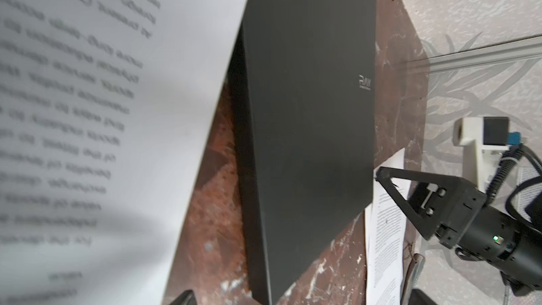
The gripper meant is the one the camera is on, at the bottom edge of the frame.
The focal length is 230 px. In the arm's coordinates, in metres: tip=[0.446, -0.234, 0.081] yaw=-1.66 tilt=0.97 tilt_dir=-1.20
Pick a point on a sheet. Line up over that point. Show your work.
Sheet: pixel (107, 51)
Where the gripper would land: (209, 258)
Error right in the image ≈ -0.043 m
Error up in the image ≈ 0.098 m
Image right, in the arm's axes = (cos(yaw), sin(yaw)) = (cos(-1.66), sin(-1.66)) = (-0.089, -0.996)
Image up, in the arm's axes = (-sin(yaw), cos(yaw)) = (0.996, -0.089)
Move = error right × image right + error up × image up = -0.043 × (-0.089, -0.996) + 0.098 × (0.996, -0.089) = (0.101, 0.034) m
New position = tip + move = (0.446, -0.234) + (0.101, 0.034) = (0.547, -0.200) m
Length of the move = √(0.101² + 0.034²) = 0.107 m
Lined up before moving (within 0.02 m)? 0.107 ≥ 0.02, so no
